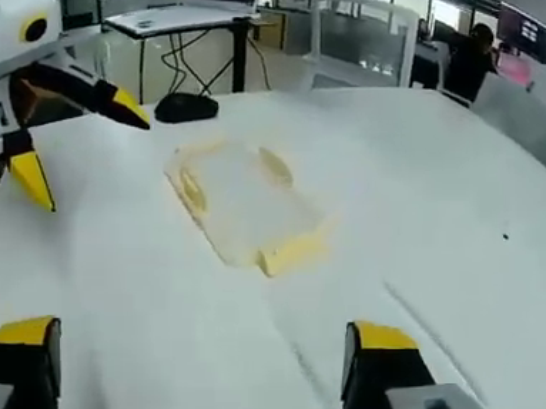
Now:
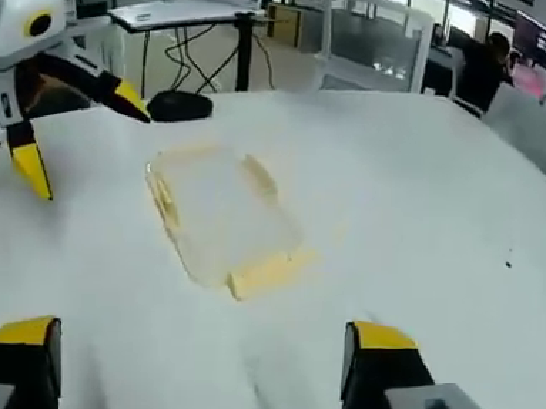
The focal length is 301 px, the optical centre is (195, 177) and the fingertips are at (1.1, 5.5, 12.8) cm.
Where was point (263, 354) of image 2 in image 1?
[296, 326]
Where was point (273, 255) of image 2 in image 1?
[295, 236]
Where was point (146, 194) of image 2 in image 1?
[167, 188]
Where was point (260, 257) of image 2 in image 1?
[284, 238]
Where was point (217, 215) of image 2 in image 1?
[239, 203]
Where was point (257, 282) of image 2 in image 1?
[285, 261]
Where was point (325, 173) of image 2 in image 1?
[332, 162]
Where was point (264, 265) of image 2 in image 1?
[289, 245]
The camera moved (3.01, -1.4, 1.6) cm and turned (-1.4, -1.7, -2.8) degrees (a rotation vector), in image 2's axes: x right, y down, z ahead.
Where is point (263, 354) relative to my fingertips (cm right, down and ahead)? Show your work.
Match in image 1: (296, 326)
Lens distortion: too large to triangulate
Depth by eye ~ 17.3 cm
Right of the camera ~ 4.5 cm
Down from the camera ~ 11.8 cm
Offset = (right, down, depth) - fingertips = (4.5, 11.8, 17.3) - (1.1, 5.5, 12.8) = (3.4, 6.3, 4.5) cm
Between the fingers? no
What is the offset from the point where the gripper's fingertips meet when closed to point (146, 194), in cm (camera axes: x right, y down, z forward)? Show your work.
Match in image 1: (167, 188)
Lens distortion: small
Corrected for the turn = (167, 188) rotated by (1.4, 1.7, 2.8) degrees = (176, 179)
Shift in x = 176 - 146 = 30 px
Pixels from centre = 176 - 195 = -19 px
Depth = (focal length * move right - pixels from centre * move ahead) / shift = (301 * 3.01 - (-19) * 1.6) / 30 = (906.01 - (-30.4)) / 30 = 936.41 / 30 = 31.2 cm
Right of the camera = (x - centre x) * depth / focal length = (146 - 195) * 31.2 / 301 = -5.1 cm
Down from the camera = (y - centre y) * depth / focal length = (194 - 177) * 31.2 / 301 = 1.8 cm
Offset = (right, down, depth) - fingertips = (-5.1, 1.8, 31.2) - (1.1, 5.5, 12.8) = (-6.2, -3.7, 18.4) cm
Between the fingers? no
